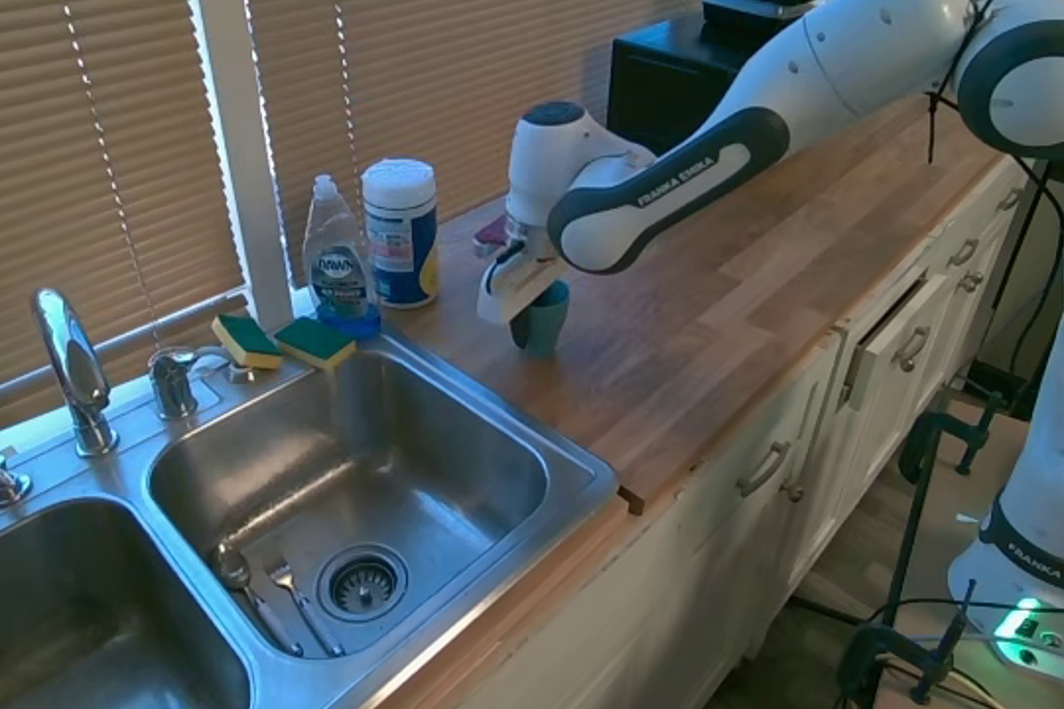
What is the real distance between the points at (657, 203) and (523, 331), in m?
0.335
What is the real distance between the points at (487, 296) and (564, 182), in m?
0.165
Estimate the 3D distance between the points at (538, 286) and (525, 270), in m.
0.062
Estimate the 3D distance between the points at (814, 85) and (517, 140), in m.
0.313
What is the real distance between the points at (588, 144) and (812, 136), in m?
0.232
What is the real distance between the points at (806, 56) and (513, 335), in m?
0.521
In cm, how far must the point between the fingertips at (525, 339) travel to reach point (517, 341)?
2.0
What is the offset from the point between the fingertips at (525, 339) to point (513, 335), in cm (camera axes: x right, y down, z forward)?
-1.7, -0.7, -1.9
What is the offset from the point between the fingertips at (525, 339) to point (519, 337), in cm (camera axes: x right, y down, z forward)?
-1.0, -0.5, -2.5
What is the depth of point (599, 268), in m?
0.818
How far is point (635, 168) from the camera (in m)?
0.853
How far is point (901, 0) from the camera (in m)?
0.654
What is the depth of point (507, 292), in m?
0.935
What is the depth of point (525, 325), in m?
1.041
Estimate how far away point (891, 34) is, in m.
0.659
